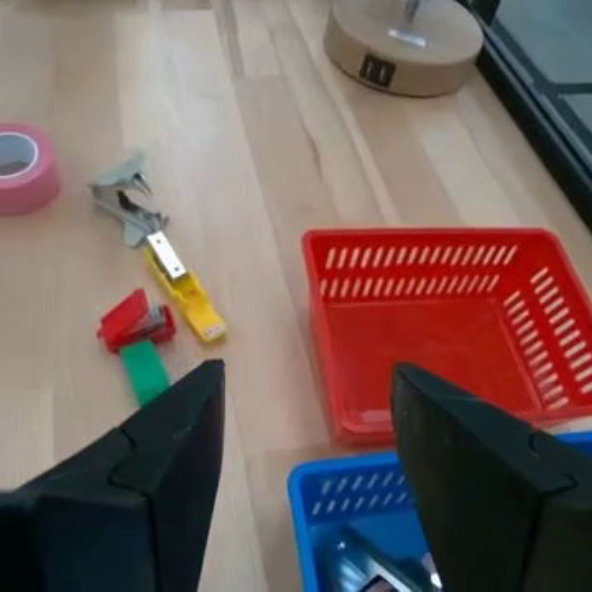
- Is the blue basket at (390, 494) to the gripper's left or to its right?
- Right.
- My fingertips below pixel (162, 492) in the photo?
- No.
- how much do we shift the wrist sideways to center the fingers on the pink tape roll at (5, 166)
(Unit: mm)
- Left 182 mm.
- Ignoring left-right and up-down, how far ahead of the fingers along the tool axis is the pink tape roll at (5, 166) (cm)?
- 26.7 cm.
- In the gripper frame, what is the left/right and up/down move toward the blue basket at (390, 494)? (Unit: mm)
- Right 50 mm and down 118 mm.
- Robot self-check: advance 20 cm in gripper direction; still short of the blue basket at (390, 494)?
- No.
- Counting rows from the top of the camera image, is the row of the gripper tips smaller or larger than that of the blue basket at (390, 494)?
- Smaller.
